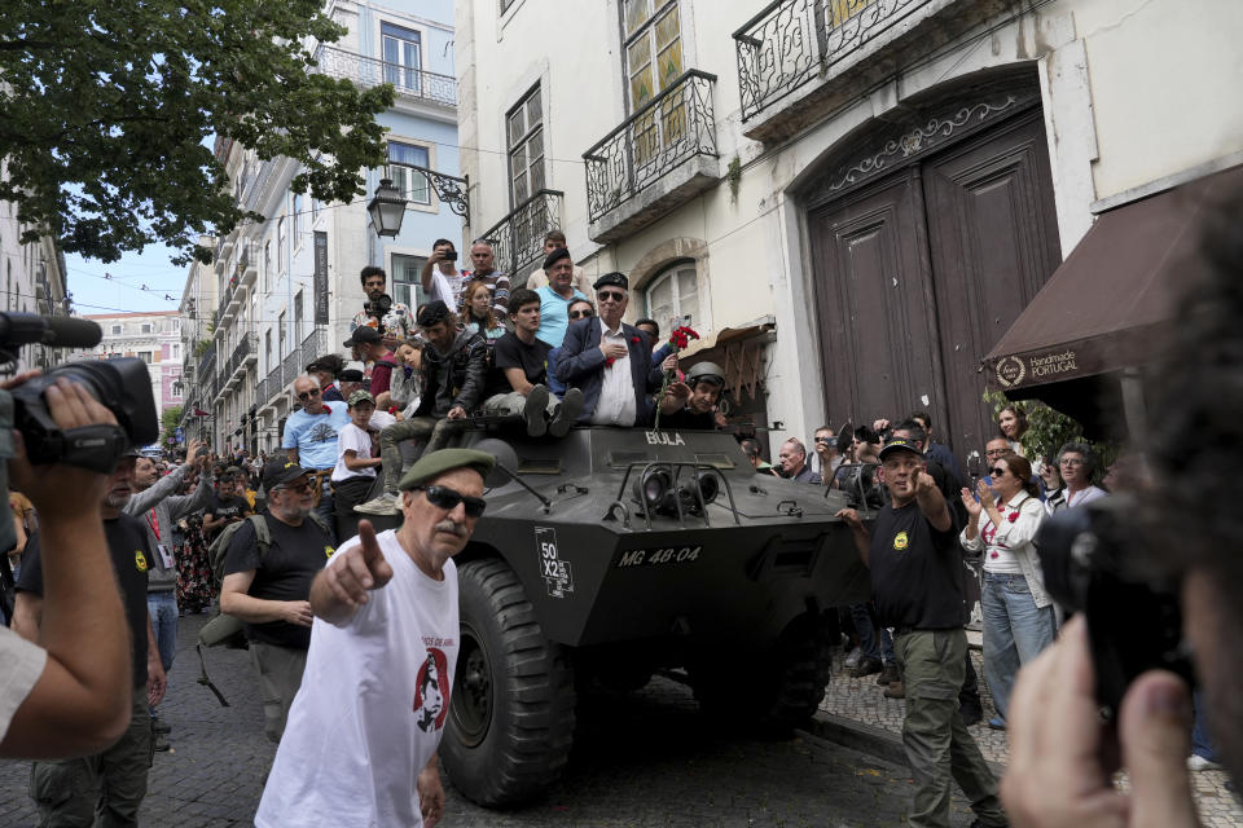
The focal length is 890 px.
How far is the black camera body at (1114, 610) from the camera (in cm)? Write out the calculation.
Opposite edges: (1108, 496), (1190, 685)
Actual size: about 16.7 cm
Apparent size = sqrt((1190 - 1108)^2 + (685 - 496)^2) = 206 px
Distance from the camera = focal length * actual size / apparent size = 890 * 16.7 / 206 = 72.2 cm
